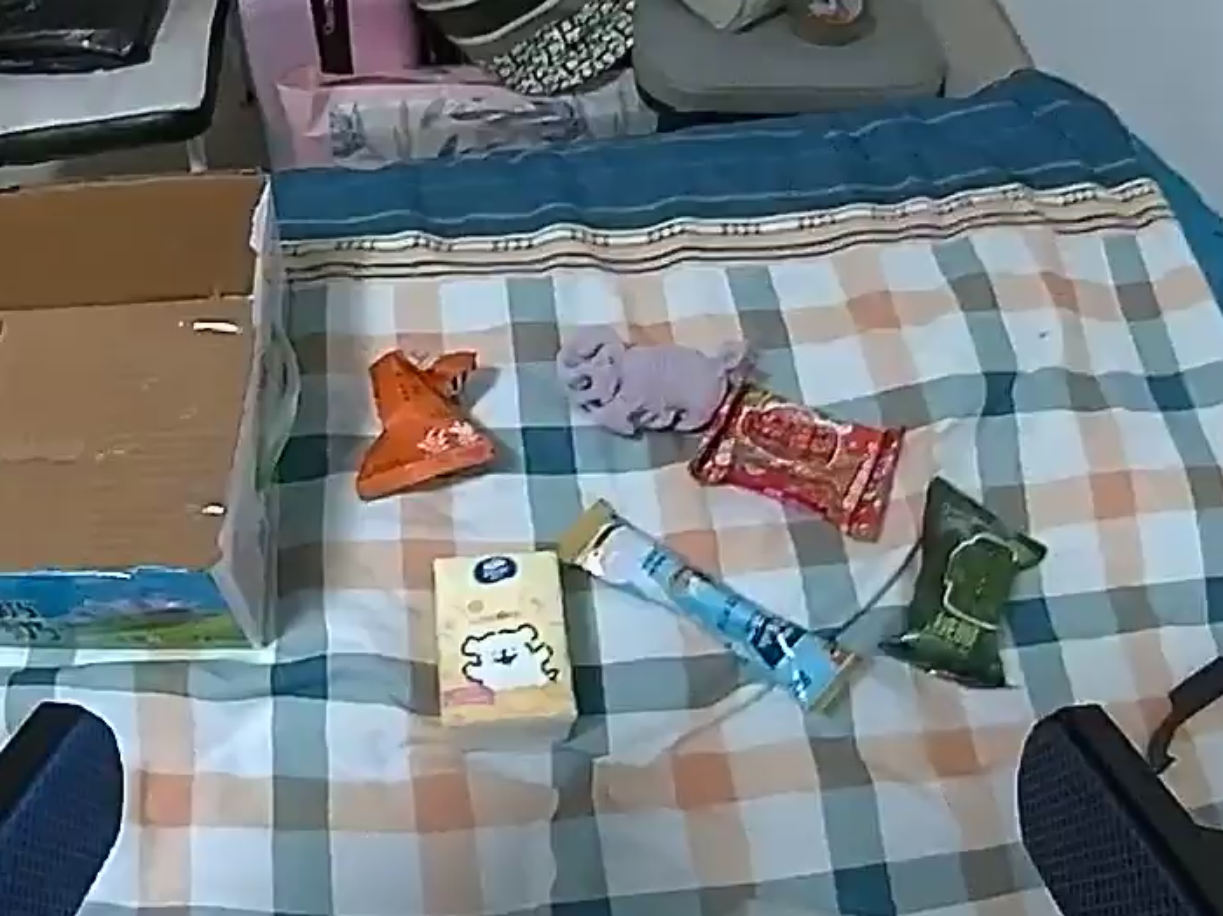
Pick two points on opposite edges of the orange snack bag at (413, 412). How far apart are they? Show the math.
Physical size: about 7.7 cm
Edges: (400, 352), (429, 481)
Apparent size = sqrt((429 - 400)^2 + (481 - 352)^2) = 132 px
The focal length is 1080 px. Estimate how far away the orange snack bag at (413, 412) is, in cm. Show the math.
Distance = focal length * physical size / apparent size = 1080 * 7.7 / 132 = 63.0 cm
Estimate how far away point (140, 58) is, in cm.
126.2
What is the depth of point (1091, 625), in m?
0.584
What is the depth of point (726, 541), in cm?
59.6
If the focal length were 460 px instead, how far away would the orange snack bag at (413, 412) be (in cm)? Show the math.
Distance = focal length * physical size / apparent size = 460 * 7.7 / 132 = 26.8 cm
